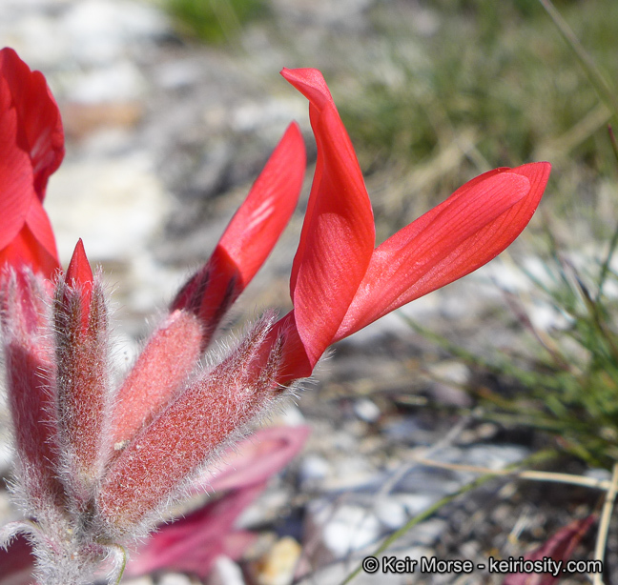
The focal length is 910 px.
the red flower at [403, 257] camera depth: 2.5 inches
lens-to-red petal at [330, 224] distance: 2.4 inches
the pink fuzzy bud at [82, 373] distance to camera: 2.5 inches
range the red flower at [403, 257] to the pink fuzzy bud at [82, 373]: 0.9 inches
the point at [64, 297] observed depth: 2.5 inches
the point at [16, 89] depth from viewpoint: 2.7 inches
